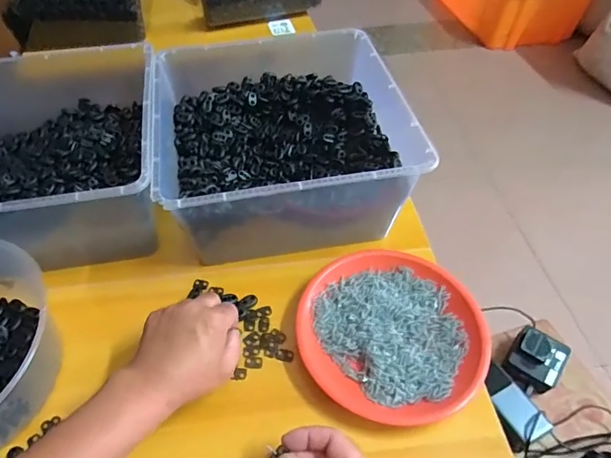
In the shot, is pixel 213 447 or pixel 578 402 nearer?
pixel 213 447

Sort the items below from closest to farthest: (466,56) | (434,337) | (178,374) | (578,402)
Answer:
(178,374)
(434,337)
(578,402)
(466,56)

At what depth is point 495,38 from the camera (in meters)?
1.919

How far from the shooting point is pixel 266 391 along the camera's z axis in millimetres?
467

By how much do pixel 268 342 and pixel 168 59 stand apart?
0.410m

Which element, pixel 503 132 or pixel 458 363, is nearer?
pixel 458 363

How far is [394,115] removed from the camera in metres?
0.572

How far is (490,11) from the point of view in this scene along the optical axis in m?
1.894

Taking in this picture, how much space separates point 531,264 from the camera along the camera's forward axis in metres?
1.163

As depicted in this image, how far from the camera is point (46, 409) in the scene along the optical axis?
1.431 feet

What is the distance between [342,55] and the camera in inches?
26.48

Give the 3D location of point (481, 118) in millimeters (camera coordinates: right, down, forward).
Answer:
(588, -371, 1557)

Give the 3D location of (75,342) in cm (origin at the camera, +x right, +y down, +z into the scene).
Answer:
(-25.3, 12.5, 47.7)

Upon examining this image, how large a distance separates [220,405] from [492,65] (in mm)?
1712

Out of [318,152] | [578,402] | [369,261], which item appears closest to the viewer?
[369,261]

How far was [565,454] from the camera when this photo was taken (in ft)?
2.255

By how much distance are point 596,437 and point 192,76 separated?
804mm

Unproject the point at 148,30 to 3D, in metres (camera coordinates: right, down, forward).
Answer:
(-0.338, -0.428, 0.944)

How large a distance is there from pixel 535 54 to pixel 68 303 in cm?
214.6

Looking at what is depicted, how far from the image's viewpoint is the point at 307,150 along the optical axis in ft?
2.086

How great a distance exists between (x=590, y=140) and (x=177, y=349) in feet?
5.544

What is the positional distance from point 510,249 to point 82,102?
1051mm

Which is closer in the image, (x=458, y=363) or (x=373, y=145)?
(x=458, y=363)
